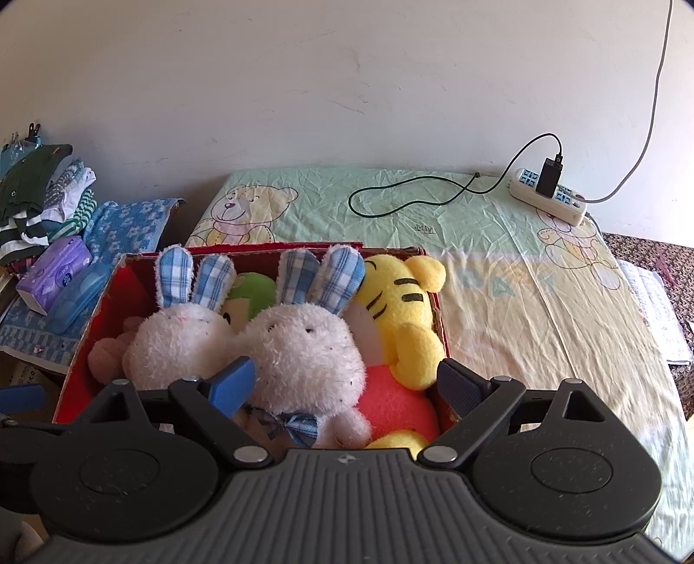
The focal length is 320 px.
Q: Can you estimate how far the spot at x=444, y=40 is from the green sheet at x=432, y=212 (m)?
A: ~0.320 m.
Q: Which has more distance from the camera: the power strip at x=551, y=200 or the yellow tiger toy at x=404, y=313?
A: The power strip.
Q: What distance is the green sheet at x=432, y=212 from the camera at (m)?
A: ~0.528 m.
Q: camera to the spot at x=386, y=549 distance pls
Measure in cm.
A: ~3.4 cm.
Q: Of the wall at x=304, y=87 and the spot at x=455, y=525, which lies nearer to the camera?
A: The spot at x=455, y=525.
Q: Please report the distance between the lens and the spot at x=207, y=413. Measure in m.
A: ~0.072 m.
